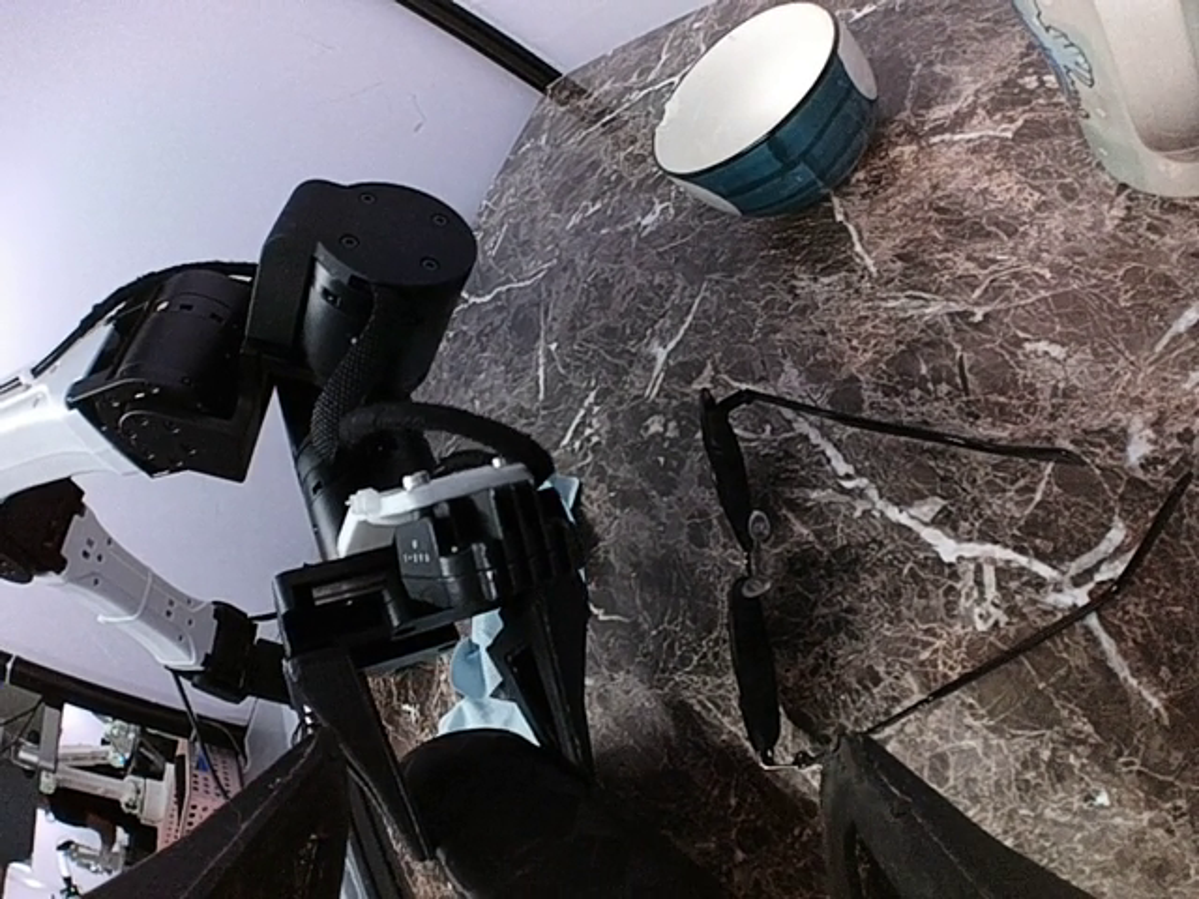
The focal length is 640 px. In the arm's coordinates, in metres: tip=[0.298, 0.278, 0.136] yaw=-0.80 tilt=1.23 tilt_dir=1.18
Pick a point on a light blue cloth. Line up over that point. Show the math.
Light blue cloth: pixel (476, 678)
Spot straight below the gripper: (900, 776)
Error right in the image ≈ -0.225 m
Error up in the image ≈ 0.077 m
Image right, in the arm's axes = (cos(yaw), sin(yaw)) = (cos(-0.80), sin(-0.80)) = (0.697, -0.717)
Image up, in the arm's axes = (-sin(yaw), cos(yaw)) = (0.717, 0.697)
Move = error right · image right + error up · image up = -0.225 · (0.697, -0.717) + 0.077 · (0.717, 0.697) = (-0.102, 0.215) m
Goal = tip + move = (0.298, 0.278) + (-0.102, 0.215) = (0.196, 0.493) m
Length of the move = √((-0.102)² + 0.215²) = 0.238 m
Lined up to begin with (within 0.02 m)? 0.238 ≥ 0.02, so no
